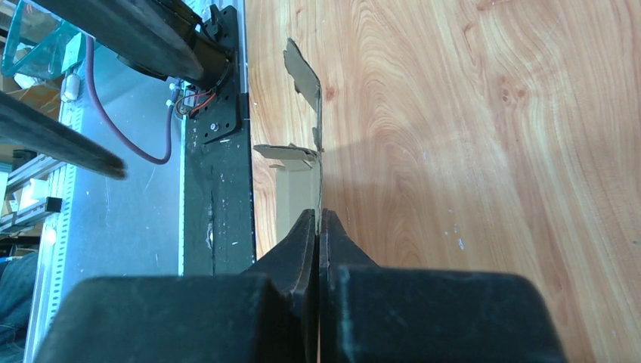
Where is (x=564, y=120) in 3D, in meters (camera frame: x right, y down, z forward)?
(0.178, -0.042, 0.231)

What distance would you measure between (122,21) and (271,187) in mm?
218

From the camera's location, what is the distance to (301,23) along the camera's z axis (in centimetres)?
39.3

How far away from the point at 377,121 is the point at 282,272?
25.5 centimetres

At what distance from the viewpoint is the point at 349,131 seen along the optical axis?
1.071 feet

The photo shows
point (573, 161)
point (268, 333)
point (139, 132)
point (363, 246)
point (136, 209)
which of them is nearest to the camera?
point (268, 333)

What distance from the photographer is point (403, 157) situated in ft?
0.954

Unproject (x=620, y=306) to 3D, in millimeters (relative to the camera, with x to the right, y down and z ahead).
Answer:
(186, 78, 197)

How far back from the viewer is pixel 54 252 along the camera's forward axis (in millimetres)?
628

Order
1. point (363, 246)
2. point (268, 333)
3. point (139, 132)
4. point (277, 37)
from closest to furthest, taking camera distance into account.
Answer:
point (268, 333) < point (363, 246) < point (277, 37) < point (139, 132)

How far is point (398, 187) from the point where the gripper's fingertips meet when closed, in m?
0.160

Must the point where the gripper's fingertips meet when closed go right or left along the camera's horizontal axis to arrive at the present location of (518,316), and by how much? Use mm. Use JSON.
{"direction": "right", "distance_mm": 25}

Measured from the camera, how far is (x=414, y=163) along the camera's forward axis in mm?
284

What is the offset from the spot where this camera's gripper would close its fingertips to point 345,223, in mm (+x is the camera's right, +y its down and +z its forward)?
(33, 24, 159)

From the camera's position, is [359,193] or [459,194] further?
[359,193]

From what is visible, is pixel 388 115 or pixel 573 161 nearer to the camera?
pixel 573 161

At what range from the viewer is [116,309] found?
0.032 m

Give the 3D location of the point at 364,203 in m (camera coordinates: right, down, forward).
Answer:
(0.044, 0.022, 0.302)

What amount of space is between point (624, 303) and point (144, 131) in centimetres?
60.0

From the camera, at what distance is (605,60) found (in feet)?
0.738

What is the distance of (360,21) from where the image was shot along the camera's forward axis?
0.346 m

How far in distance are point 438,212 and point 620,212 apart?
0.112 m

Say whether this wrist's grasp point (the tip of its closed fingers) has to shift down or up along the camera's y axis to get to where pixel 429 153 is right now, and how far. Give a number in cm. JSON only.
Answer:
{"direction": "up", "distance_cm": 4.1}

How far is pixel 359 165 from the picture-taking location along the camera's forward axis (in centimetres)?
31.3

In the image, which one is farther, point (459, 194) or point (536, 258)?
point (459, 194)

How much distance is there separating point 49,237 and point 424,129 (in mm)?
751

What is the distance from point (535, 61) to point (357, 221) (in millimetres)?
192
